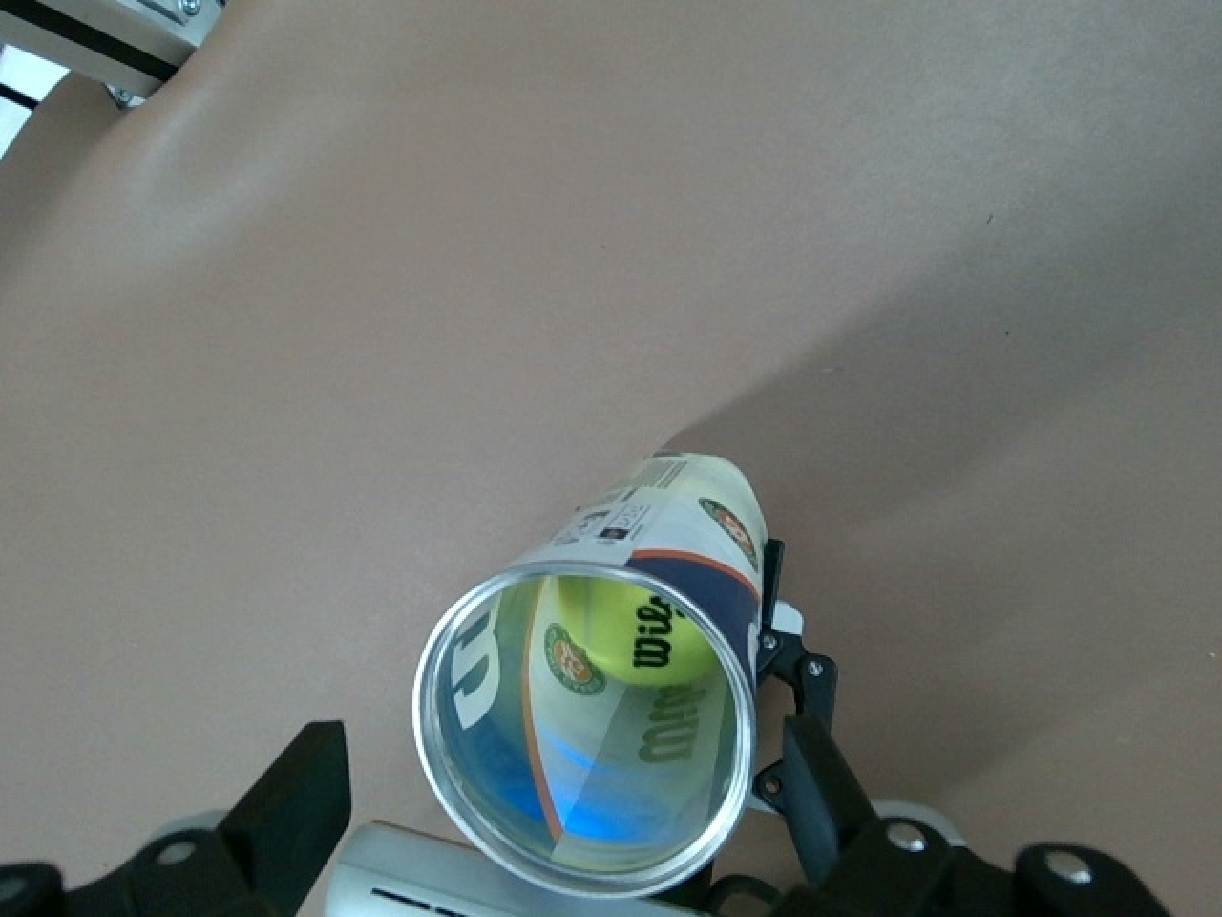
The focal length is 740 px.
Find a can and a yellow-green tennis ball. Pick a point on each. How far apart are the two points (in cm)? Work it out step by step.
Can: at (583, 698), depth ≈ 21.0 cm
Yellow-green tennis ball: at (634, 635), depth ≈ 22.0 cm
Offset across the image ≈ 2.2 cm
Depth offset = 22.0 − 21.0 = 1.0 cm
Total distance = √(offset across the image² + depth offset²) = √(2.2² + 1.0²) = 2.4 cm
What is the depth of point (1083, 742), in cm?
33.2
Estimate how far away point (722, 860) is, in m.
0.371
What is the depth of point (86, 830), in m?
0.467
